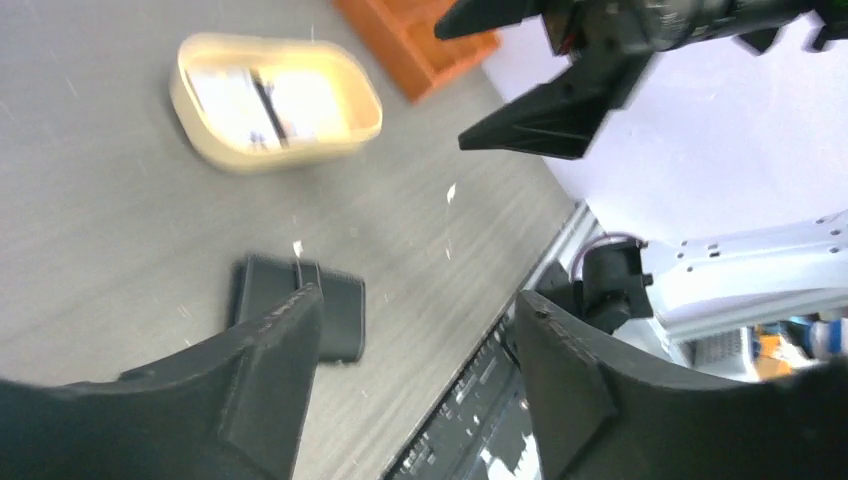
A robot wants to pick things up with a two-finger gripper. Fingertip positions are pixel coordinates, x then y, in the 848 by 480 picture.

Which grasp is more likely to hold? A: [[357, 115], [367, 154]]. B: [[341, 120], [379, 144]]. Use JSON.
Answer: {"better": "B", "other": "finger_hits_object"}

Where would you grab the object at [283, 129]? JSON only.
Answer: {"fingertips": [[342, 127], [380, 141]]}

